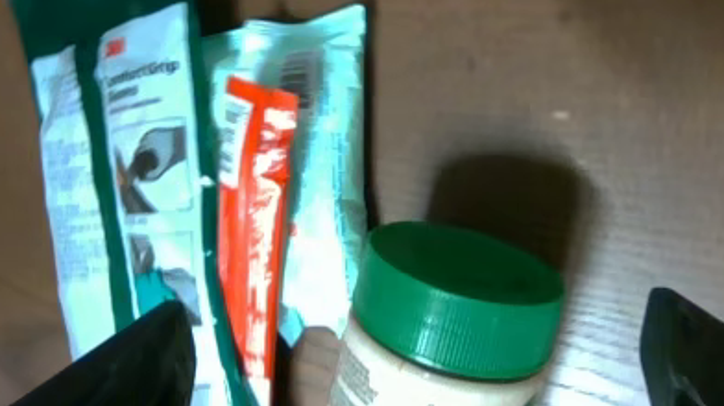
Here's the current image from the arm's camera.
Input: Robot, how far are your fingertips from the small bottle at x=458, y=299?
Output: Approx. 71mm.
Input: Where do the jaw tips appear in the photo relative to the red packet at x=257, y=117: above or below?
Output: Below.
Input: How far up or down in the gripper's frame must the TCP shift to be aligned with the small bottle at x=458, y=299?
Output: 39mm down.
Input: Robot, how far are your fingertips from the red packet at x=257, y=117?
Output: Approx. 137mm.
